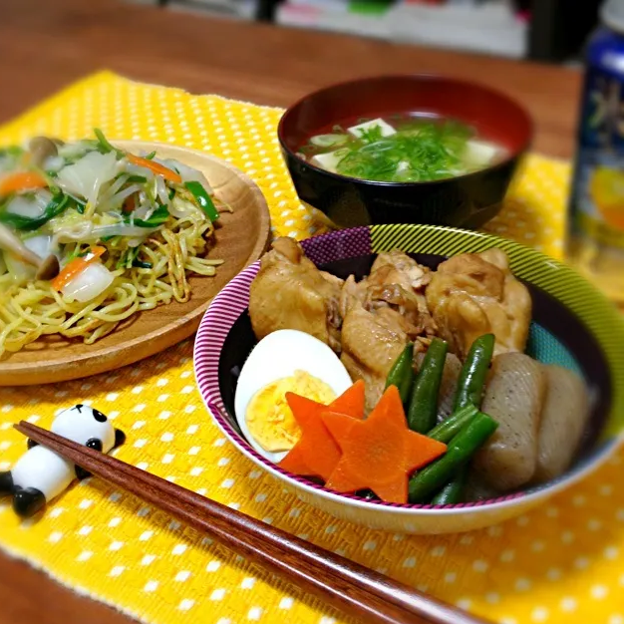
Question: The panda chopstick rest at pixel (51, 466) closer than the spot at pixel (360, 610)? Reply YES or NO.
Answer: NO

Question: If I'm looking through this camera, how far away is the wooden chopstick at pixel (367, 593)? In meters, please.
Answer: 0.318 meters, roughly.

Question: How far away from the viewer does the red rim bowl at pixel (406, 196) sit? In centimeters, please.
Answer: 40.8 centimeters, roughly.

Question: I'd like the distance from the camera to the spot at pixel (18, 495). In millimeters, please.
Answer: Close to 360 millimeters.

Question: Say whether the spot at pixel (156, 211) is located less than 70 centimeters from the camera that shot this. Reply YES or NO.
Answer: YES

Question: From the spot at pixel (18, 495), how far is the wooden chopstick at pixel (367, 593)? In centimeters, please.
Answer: Around 12.7 centimeters.

